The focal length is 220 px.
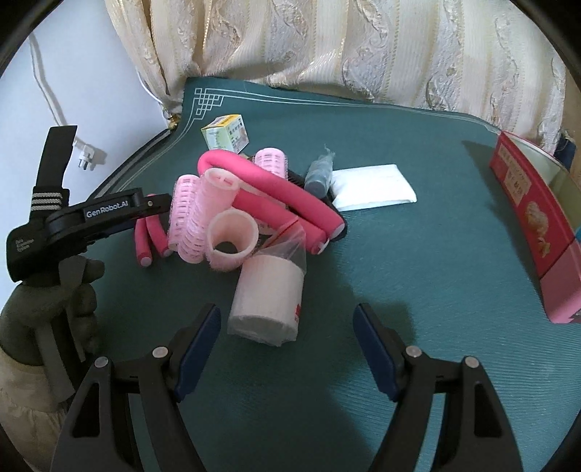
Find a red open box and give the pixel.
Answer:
(526, 218)

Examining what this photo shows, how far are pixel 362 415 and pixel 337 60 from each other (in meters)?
0.488

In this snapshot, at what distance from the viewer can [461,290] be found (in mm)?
118

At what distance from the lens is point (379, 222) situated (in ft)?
0.557

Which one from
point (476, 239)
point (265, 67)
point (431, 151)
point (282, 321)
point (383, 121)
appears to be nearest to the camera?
point (282, 321)

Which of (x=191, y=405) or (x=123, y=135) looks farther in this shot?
(x=123, y=135)

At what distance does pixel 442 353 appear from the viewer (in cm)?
9.8

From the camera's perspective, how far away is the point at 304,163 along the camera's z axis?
24.5 cm

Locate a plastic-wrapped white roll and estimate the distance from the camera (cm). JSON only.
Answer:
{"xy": [267, 297], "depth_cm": 10.6}

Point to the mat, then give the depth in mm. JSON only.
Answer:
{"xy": [417, 283], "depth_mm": 131}

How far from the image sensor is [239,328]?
0.105 m

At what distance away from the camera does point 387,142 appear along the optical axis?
0.827ft

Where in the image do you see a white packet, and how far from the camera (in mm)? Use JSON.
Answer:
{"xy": [374, 186], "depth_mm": 172}

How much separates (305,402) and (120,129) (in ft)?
2.230

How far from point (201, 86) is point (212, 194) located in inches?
17.89

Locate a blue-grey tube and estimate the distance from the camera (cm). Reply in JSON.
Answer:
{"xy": [319, 174], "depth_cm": 16.0}

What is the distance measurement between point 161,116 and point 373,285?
727mm

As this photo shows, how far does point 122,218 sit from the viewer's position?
13.0 centimetres

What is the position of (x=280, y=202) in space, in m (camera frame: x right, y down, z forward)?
(-0.004, -0.029, 0.144)

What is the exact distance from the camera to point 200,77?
0.367 metres

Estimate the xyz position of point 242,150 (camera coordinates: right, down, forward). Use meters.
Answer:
(-0.063, -0.141, 0.298)

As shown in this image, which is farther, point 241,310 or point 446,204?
point 446,204
